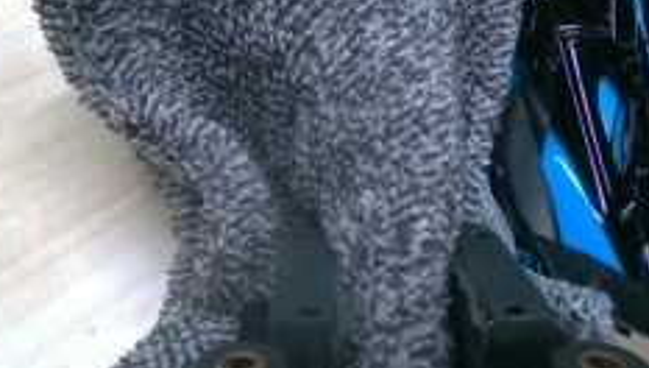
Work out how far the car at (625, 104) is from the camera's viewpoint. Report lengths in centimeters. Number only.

12.1

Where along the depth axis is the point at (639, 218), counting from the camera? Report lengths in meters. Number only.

0.113

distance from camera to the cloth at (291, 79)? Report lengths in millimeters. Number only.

87

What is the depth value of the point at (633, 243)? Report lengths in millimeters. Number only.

111

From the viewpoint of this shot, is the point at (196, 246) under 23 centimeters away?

Yes

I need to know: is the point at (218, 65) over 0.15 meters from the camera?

No

